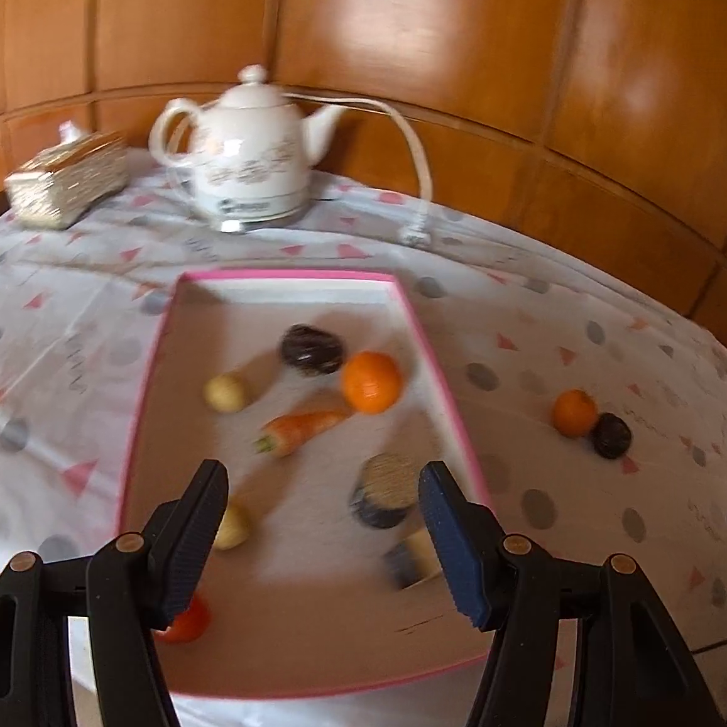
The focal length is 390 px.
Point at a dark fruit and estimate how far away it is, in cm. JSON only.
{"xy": [311, 349], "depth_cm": 25.1}
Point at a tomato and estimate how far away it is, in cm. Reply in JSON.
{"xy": [185, 622], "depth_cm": 13.1}
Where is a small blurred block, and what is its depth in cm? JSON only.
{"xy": [409, 557], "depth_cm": 16.1}
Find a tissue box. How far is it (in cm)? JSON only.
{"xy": [66, 188], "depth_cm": 39.9}
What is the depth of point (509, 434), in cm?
25.6
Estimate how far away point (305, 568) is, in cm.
17.7
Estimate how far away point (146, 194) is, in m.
0.49
